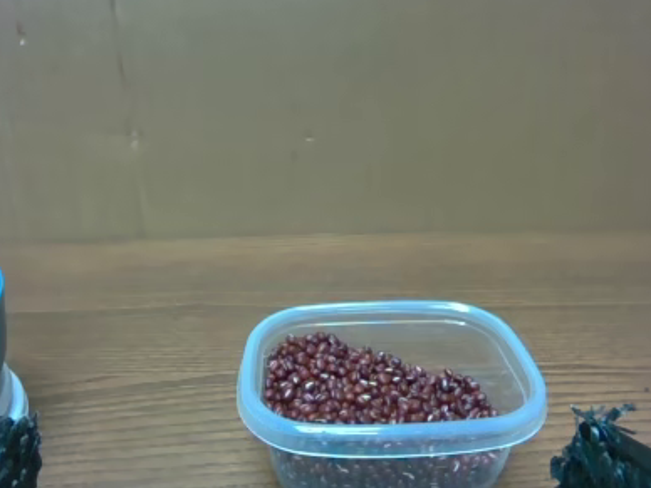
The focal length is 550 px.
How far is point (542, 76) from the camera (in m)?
0.565
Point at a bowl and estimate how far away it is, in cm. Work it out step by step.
Pixel: (349, 467)
Endpoints: (237, 405), (546, 405)
Apparent span = 546 − 237 = 309 px
Real span ≈ 15.1 cm
Depth = focal length × real span / apparent span = 550 × 15.1 / 309 = 26.9 cm
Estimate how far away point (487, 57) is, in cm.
55.8
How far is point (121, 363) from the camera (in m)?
0.421
